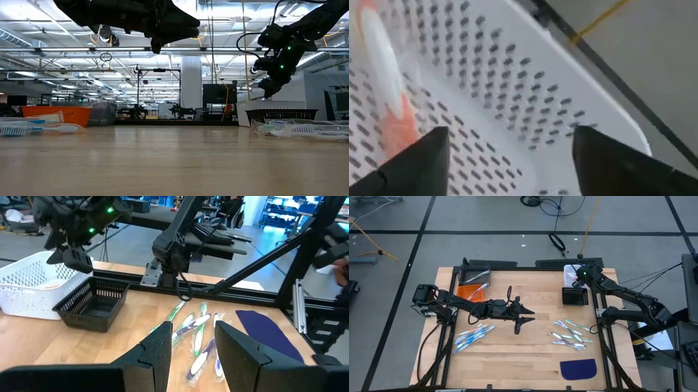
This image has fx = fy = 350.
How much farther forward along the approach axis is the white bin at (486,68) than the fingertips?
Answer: Around 9.2 cm to go.
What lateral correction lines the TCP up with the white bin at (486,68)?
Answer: Approximately 0.5 cm left.
